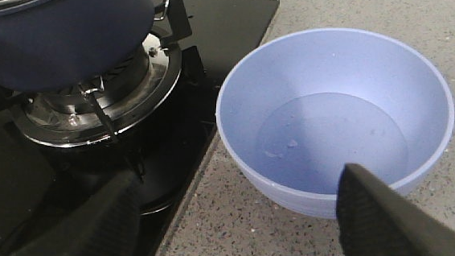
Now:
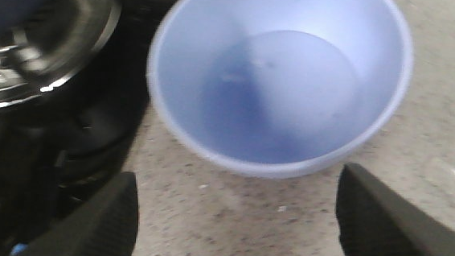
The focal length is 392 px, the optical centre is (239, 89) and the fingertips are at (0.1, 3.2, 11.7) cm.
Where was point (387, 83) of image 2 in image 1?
[432, 139]
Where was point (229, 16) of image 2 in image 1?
[282, 76]
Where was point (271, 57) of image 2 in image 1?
[319, 115]
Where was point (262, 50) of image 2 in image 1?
[311, 108]
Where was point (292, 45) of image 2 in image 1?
[339, 106]
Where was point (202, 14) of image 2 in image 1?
[259, 71]
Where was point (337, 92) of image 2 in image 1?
[382, 147]
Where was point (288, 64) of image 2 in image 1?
[335, 122]
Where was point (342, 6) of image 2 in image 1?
[386, 70]
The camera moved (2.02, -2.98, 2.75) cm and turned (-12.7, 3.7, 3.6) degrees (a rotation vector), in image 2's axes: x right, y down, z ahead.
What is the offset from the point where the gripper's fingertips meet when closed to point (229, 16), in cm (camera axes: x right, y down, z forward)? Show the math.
In image 1: (282, 76)
Lens distortion: small
Corrected for the turn = (282, 76) rotated by (12.7, -3.7, -3.6) degrees = (254, -15)
Parallax in y = -15 - 16 = -31 px
Pixels from centre = -15 - 89 = -104 px
Depth = (focal length * move down - pixels from centre * move ahead) / parallax = (392 * (-2.98) - (-104) * 2.75) / (-31) = (-1168.16 - (-286)) / (-31) = -882.16 / (-31) = 28.5 cm
Right of the camera = (x - centre x) * depth / focal length = (229 - 239) * 28.5 / 392 = -0.7 cm
Down from the camera = (y - centre y) * depth / focal length = (16 - 89) * 28.5 / 392 = -5.3 cm
From the fingertips = (right, down, depth) - fingertips = (-0.7, -5.3, 28.5) - (0.1, 3.2, 11.7) = (-0.8, -8.5, 16.8) cm
Between the fingers? no
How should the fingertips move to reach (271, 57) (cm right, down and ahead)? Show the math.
In image 1: (319, 115)
Lens distortion: small
Corrected for the turn = (319, 115) rotated by (12.7, -3.7, -3.6) degrees = (292, 23)
Parallax in y = 23 - 57 = -34 px
Pixels from centre = 23 - 89 = -66 px
Depth = (focal length * move down - pixels from centre * move ahead) / parallax = (392 * (-2.98) - (-66) * 2.75) / (-34) = (-1168.16 - (-181.5)) / (-34) = -986.66 / (-34) = 29.0 cm
Right of the camera = (x - centre x) * depth / focal length = (271 - 239) * 29.0 / 392 = 2.4 cm
Down from the camera = (y - centre y) * depth / focal length = (57 - 89) * 29.0 / 392 = -2.4 cm
From the fingertips = (right, down, depth) - fingertips = (2.4, -2.4, 29.0) - (0.1, 3.2, 11.7) = (2.3, -5.6, 17.3) cm
Between the fingers? no
